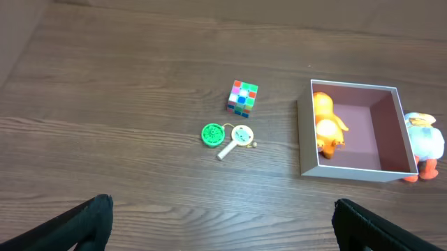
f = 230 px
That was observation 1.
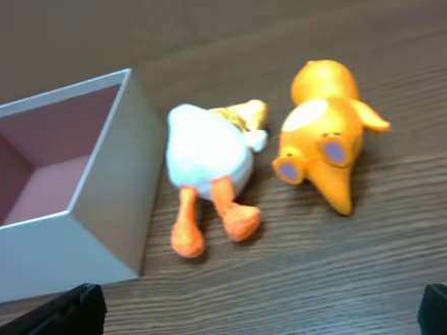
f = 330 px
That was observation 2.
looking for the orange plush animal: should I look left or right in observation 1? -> Right.
